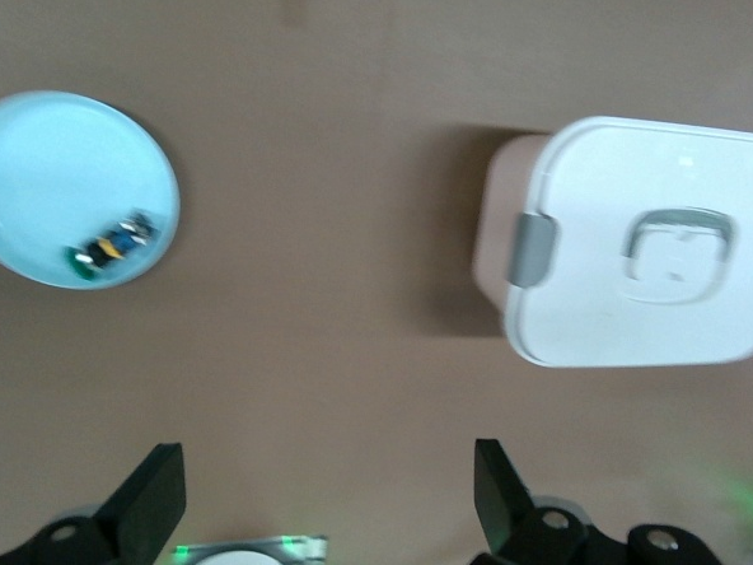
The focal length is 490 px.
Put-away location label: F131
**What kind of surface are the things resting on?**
They are resting on a plain, smooth brownish surface.

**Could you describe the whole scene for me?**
A light blue round dish with a small dark, blue and yellow item on it sits at the left, and a pale container with a white lid and a grey clip sits at the right. Both are on a plain brownish surface. Two black gripper fingers reach in from the bottom edge, with part of a pale object with green glints between them.

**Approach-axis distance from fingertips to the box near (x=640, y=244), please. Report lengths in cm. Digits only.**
29.1

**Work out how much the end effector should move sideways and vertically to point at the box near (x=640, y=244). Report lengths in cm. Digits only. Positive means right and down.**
(26.3, -5.5)

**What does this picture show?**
It shows a robot gripper's view of a blue round dish holding a small colourful item and a white-lidded container on a brown surface.

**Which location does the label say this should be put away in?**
The label says it should go to F131.

